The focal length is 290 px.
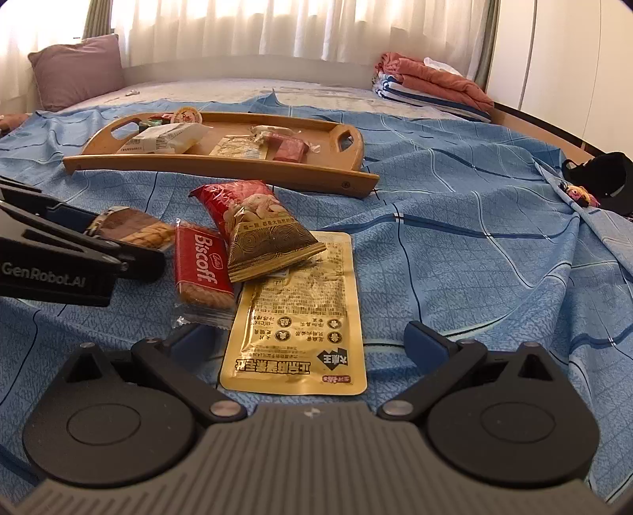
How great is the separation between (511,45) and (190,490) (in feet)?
5.405

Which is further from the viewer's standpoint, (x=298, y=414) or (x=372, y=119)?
(x=372, y=119)

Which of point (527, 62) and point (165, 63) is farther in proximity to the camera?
point (165, 63)

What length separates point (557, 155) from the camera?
55.9cm

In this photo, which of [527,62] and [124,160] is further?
[527,62]

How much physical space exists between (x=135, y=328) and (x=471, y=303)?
0.649 ft

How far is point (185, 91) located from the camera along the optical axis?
93.7 centimetres

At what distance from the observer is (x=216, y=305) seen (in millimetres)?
146

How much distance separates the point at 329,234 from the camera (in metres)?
0.215

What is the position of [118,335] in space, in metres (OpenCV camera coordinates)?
(-0.099, 0.042, 0.122)

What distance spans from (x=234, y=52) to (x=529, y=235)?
5.460 feet

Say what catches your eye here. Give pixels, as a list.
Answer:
- mauve pillow (75, 71)

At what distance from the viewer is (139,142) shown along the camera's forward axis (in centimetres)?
27.3

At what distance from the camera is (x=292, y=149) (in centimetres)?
31.3

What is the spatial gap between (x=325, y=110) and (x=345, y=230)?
0.607m

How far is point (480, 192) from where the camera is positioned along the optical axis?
0.283m

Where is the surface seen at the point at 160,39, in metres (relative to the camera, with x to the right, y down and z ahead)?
(-0.900, -1.253, 1.217)

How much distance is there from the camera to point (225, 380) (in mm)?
114
